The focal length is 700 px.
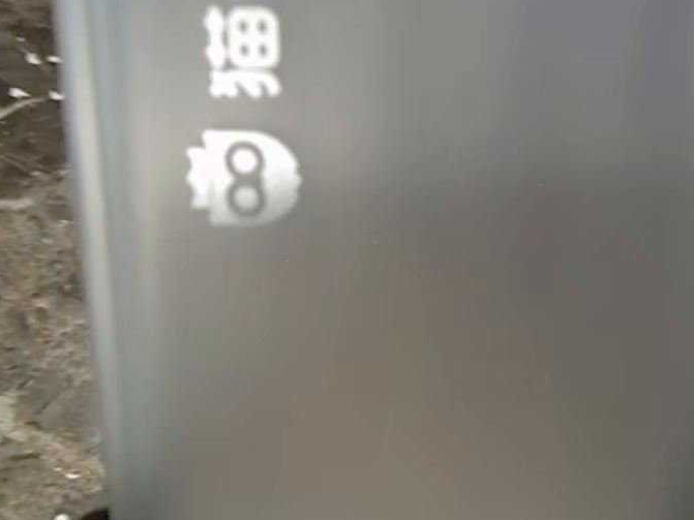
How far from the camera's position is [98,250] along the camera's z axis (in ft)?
0.27

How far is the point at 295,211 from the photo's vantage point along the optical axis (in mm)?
75

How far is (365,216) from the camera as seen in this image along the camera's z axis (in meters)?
0.08

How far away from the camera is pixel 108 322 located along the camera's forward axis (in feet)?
0.28

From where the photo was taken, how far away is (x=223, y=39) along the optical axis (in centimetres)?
6.9

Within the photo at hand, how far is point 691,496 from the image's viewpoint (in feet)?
0.31

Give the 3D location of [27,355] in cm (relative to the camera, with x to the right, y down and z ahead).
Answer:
(-11.6, 3.0, 27.9)

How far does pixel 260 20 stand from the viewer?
0.07 metres

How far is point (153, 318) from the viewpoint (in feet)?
0.27

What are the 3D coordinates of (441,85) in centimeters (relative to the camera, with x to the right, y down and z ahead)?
(1.0, -1.7, 7.1)

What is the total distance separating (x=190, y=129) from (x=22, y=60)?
0.720 feet

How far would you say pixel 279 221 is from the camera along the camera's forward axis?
2.98 inches

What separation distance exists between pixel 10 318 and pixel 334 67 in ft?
0.80

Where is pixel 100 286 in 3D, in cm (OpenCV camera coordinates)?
(-2.7, 0.2, 8.3)
